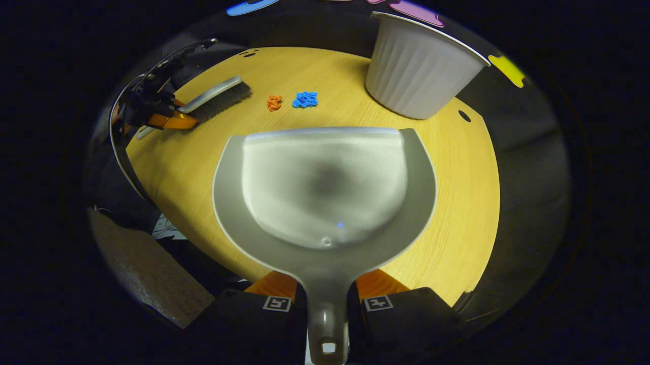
The range from the camera to point <346, 163> is 0.172 m.
The range from the camera to point <396, 186> is 0.159 m.
The range from the camera to point <372, 96> is 0.288 m.
The range from the camera to point <285, 224> is 0.155 m.
The range from the camera to point <391, 257> is 0.100 m.
